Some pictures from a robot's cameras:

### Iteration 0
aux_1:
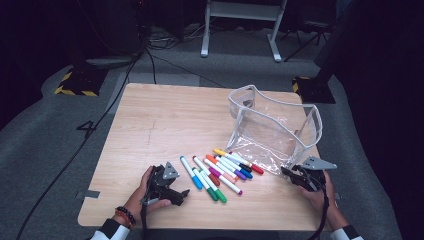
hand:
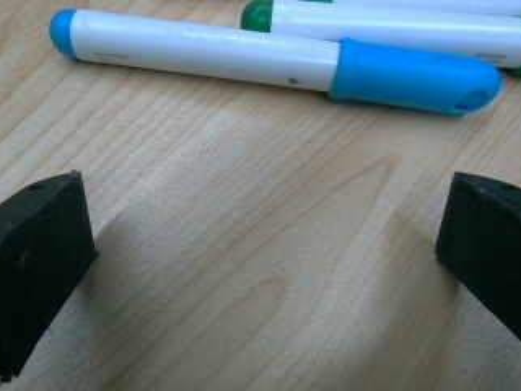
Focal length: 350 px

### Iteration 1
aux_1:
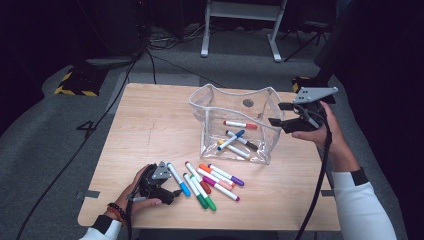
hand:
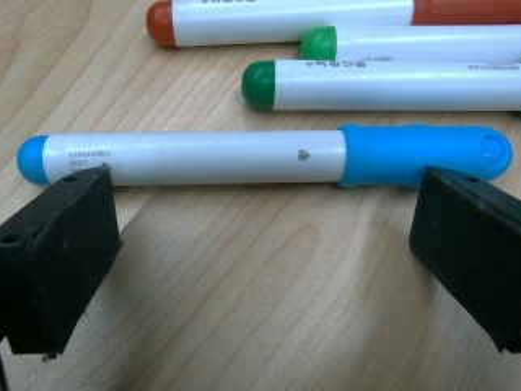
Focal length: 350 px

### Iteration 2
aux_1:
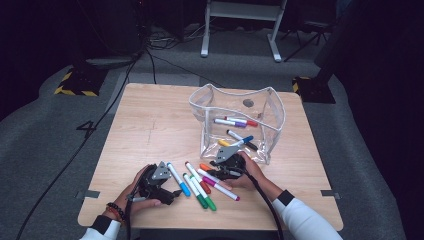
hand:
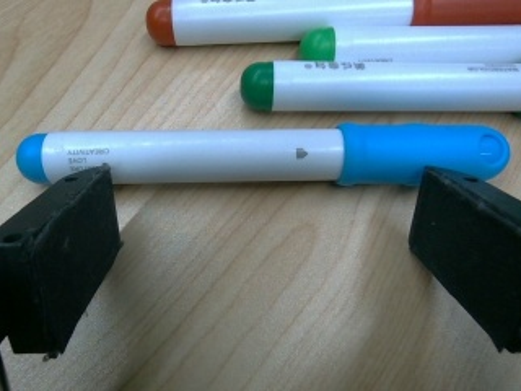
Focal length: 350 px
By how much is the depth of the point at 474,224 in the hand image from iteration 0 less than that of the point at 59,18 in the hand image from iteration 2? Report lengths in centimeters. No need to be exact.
5 cm
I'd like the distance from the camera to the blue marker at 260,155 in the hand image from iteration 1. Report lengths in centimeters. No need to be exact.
~9 cm
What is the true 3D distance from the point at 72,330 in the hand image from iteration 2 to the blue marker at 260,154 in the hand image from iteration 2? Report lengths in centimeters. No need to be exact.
~6 cm
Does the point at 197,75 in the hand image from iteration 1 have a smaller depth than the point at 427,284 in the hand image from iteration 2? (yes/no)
No
